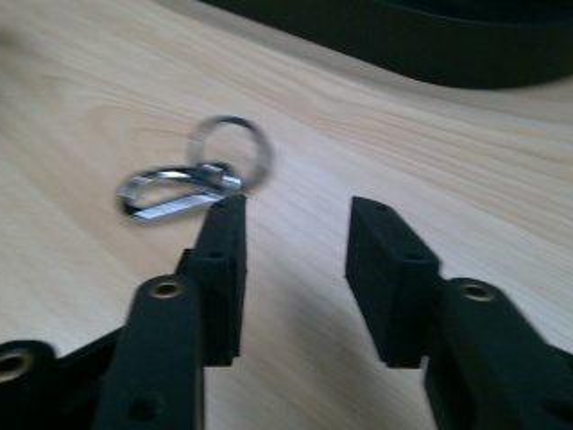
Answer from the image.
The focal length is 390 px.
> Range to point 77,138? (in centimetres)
17.6cm.
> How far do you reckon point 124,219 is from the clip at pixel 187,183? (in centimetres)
2.8cm.
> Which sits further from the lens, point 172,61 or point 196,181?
Point 172,61.
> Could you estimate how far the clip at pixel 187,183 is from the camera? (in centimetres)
15.5cm.
